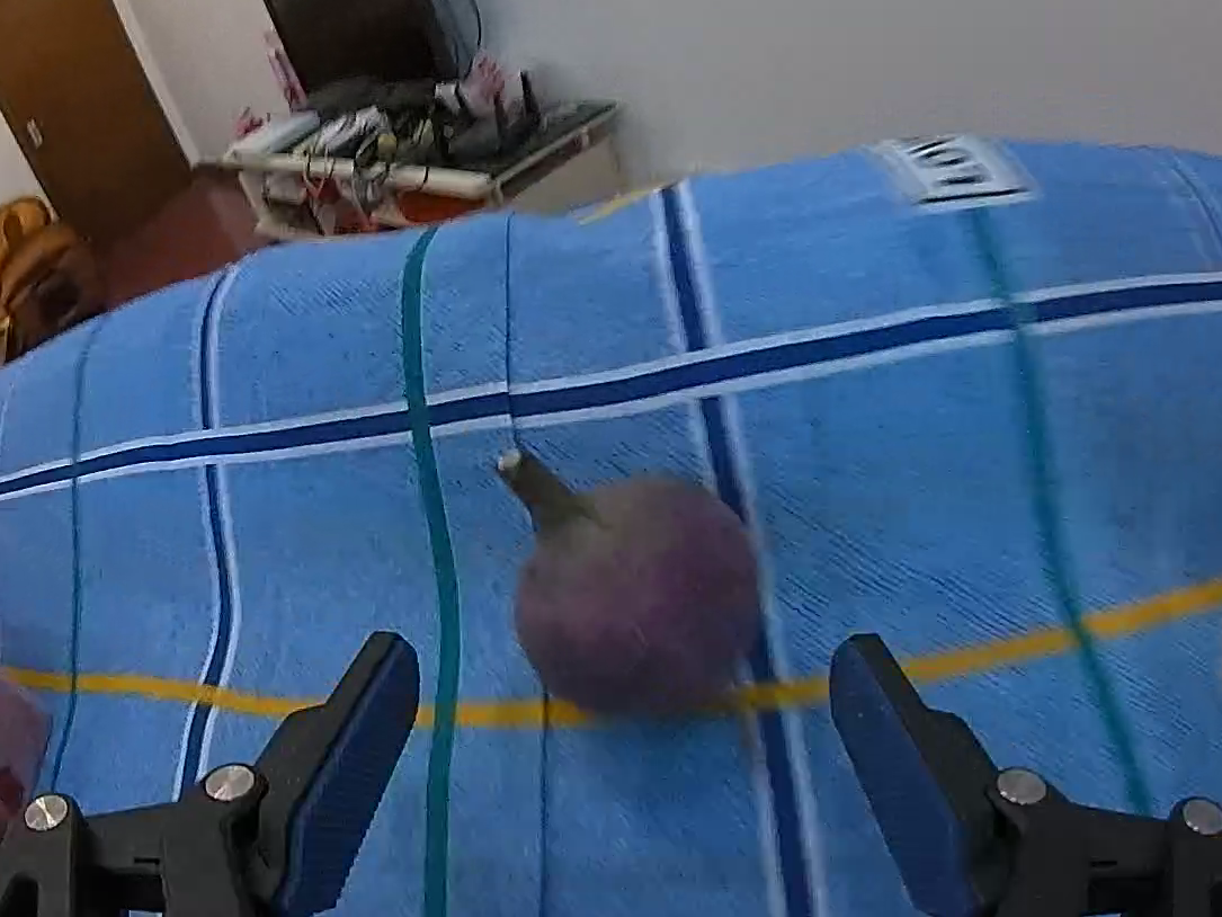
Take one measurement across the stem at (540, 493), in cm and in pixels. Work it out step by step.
Physical span ~ 1.8 cm
Edge pixels: (502, 455), (568, 521)
Span in the image = sqrt((568 - 502)**2 + (521 - 455)**2) = 93 px
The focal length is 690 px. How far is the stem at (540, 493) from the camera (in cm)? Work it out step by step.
Depth = focal length * physical span / span in the image = 690 * 1.8 / 93 = 13.4 cm
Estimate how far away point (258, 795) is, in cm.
7.2
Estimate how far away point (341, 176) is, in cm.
146.5
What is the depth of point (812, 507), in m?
0.16
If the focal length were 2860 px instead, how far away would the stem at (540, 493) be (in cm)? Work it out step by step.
Depth = focal length * physical span / span in the image = 2860 * 1.8 / 93 = 55.4 cm
